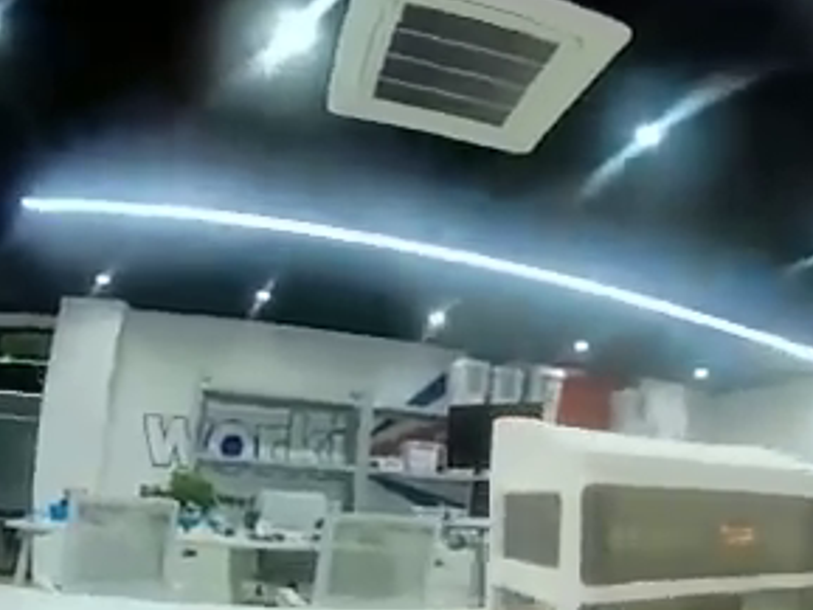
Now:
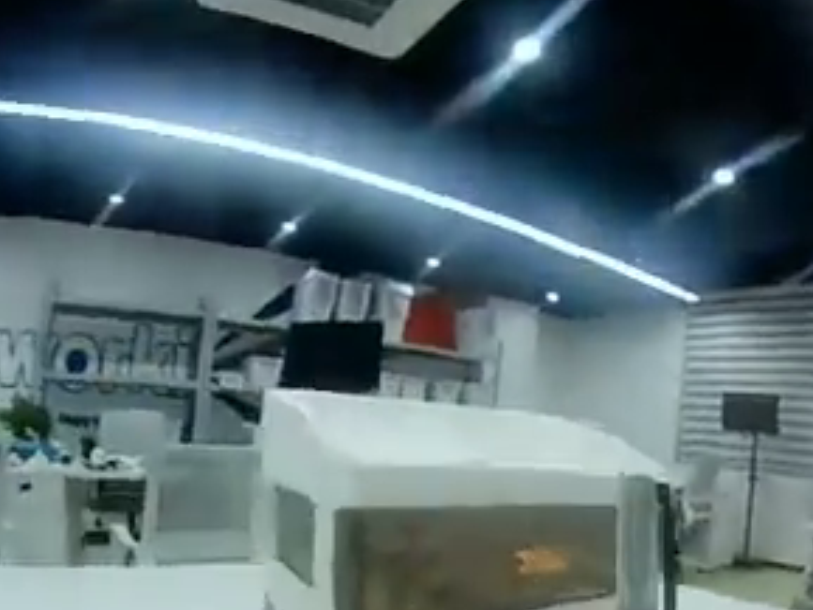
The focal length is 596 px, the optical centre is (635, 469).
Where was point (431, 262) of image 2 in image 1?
[580, 346]
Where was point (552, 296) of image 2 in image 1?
[700, 372]
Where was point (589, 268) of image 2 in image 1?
[733, 341]
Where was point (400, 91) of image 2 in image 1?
[534, 183]
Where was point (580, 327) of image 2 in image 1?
[729, 401]
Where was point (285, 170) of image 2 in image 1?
[429, 263]
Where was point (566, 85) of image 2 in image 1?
[690, 167]
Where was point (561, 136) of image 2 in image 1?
[691, 214]
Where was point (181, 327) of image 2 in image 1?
[336, 415]
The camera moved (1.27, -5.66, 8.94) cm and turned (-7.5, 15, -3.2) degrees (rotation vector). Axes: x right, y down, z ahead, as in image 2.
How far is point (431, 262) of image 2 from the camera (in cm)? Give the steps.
Same point in image 1: (580, 346)
Lens distortion: too large to triangulate
Depth ≈ 518.2 cm
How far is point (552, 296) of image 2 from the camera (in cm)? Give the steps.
Same point in image 1: (700, 372)
Lens distortion: small
Corrected for the turn = (700, 372) rotated by (7.5, -15, 3.2) degrees = (550, 288)
Parallax in y = 288 − 296 = -8 px, too small to triangulate
Depth ≈ 615.7 cm
